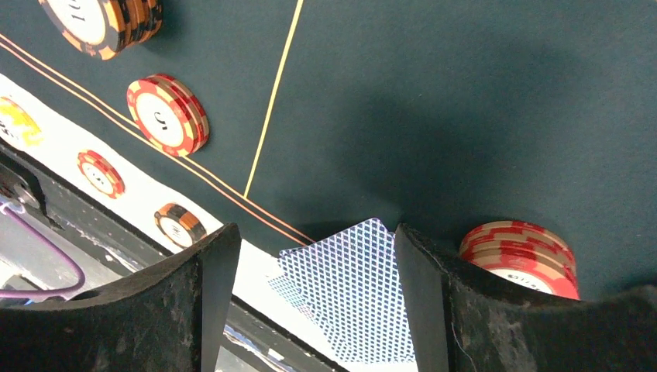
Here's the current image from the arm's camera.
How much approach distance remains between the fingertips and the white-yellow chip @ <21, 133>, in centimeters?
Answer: 10.7 centimeters
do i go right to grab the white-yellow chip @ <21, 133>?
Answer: nope
